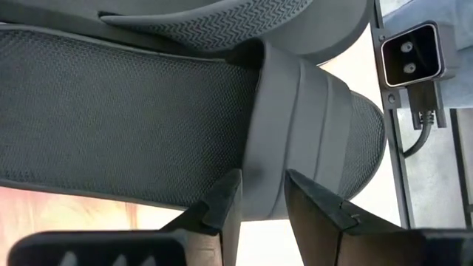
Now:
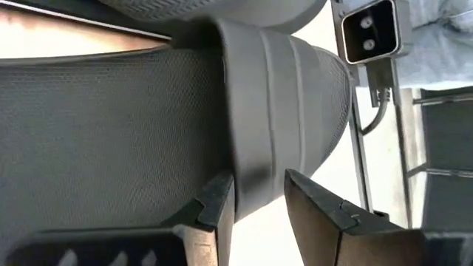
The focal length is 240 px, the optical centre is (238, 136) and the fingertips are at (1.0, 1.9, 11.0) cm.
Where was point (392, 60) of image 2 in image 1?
[436, 83]
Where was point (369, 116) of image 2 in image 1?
[411, 139]
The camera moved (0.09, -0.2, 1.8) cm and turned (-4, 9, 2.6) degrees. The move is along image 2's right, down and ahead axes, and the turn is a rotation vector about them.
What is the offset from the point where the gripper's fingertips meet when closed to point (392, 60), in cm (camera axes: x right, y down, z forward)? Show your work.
Same point in image 1: (436, 83)
Lens distortion: small
With the camera's turn undone = (436, 83) rotated by (4, -9, -2.6) degrees = (380, 64)
Shift in x = 380 - 392 = -12 px
Pixels from centre = 380 - 238 = 142 px
Depth = (focal length * move right - pixels from centre * move ahead) / shift = (240 * 0.09 - 142 * 1.8) / (-12) = (21.6 - 255.6) / (-12) = -234 / (-12) = 19.5 cm
Right of the camera: about 12.7 cm
Down from the camera: about -6.2 cm
Offset = (right, down, depth) - fingertips = (12.7, -6.2, 19.5) - (1.0, 1.9, 11.0) = (11.7, -8.1, 8.5) cm
Between the fingers? no
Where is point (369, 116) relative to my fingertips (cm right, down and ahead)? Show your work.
Same point in image 1: (411, 139)
Lens distortion: small, but the shift is too small to rely on once the turn is undone
Depth by eye: about 22.5 cm
Right of the camera = (x - centre x) * depth / focal length = (369 - 238) * 22.5 / 240 = 12.3 cm
Down from the camera = (y - centre y) * depth / focal length = (116 - 136) * 22.5 / 240 = -1.9 cm
Offset = (right, down, depth) - fingertips = (12.3, -1.9, 22.5) - (1.0, 1.9, 11.0) = (11.3, -3.8, 11.5) cm
Between the fingers? no
